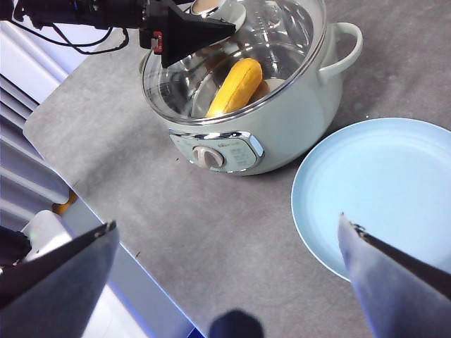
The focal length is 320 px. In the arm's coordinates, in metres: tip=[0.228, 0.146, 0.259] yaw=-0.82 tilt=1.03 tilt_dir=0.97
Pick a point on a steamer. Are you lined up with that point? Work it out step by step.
Steamer: pixel (296, 120)
Spot straight below the gripper: (310, 328)
Error right in the image ≈ 0.025 m (measured parallel to the ground, though from here the point appears left of the landing spot)
Error up in the image ≈ 0.193 m
Image right, in the arm's axes = (cos(yaw), sin(yaw)) = (cos(-0.82), sin(-0.82)) = (0.682, -0.731)
Image up, in the arm's axes = (-sin(yaw), cos(yaw)) = (0.731, 0.682)
Move = error right · image right + error up · image up = 0.025 · (0.682, -0.731) + 0.193 · (0.731, 0.682) = (0.158, 0.113) m
New position = tip + move = (0.228, 0.146) + (0.158, 0.113) = (0.386, 0.259) m
Distance to move = √(0.158² + 0.113²) = 0.194 m
Lined up (within 0.02 m)? 0.194 ≥ 0.02, so no
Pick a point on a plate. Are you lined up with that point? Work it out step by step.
Plate: pixel (383, 191)
Spot straight below the gripper: (310, 328)
Error right in the image ≈ 0.102 m
Error up in the image ≈ 0.132 m
Image right, in the arm's axes = (cos(yaw), sin(yaw)) = (cos(-0.82), sin(-0.82)) = (0.682, -0.731)
Image up, in the arm's axes = (-sin(yaw), cos(yaw)) = (0.731, 0.682)
Move = error right · image right + error up · image up = 0.102 · (0.682, -0.731) + 0.132 · (0.731, 0.682) = (0.166, 0.015) m
New position = tip + move = (0.228, 0.146) + (0.166, 0.015) = (0.394, 0.161) m
Distance to move = √(0.166² + 0.015²) = 0.167 m
Lined up (within 0.02 m)? 0.167 ≥ 0.02, so no
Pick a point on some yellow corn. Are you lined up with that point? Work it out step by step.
Yellow corn: pixel (234, 86)
Spot straight below the gripper: (310, 328)
Error right in the image ≈ -0.049 m
Error up in the image ≈ 0.278 m
Image right, in the arm's axes = (cos(yaw), sin(yaw)) = (cos(-0.82), sin(-0.82)) = (0.682, -0.731)
Image up, in the arm's axes = (-sin(yaw), cos(yaw)) = (0.731, 0.682)
Move = error right · image right + error up · image up = -0.049 · (0.682, -0.731) + 0.278 · (0.731, 0.682) = (0.170, 0.225) m
New position = tip + move = (0.228, 0.146) + (0.170, 0.225) = (0.398, 0.371) m
Distance to move = √(0.170² + 0.225²) = 0.282 m
Lined up (within 0.02 m)? 0.282 ≥ 0.02, so no
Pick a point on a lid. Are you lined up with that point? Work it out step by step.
Lid: pixel (281, 36)
Spot straight below the gripper: (310, 328)
Error right in the image ≈ 0.023 m (measured parallel to the ground, though from here the point appears left of the landing spot)
Error up in the image ≈ 0.344 m
Image right, in the arm's axes = (cos(yaw), sin(yaw)) = (cos(-0.82), sin(-0.82)) = (0.682, -0.731)
Image up, in the arm's axes = (-sin(yaw), cos(yaw)) = (0.731, 0.682)
Move = error right · image right + error up · image up = 0.023 · (0.682, -0.731) + 0.344 · (0.731, 0.682) = (0.267, 0.218) m
New position = tip + move = (0.228, 0.146) + (0.267, 0.218) = (0.495, 0.364) m
Distance to move = √(0.267² + 0.218²) = 0.345 m
Lined up (within 0.02 m)? 0.345 ≥ 0.02, so no
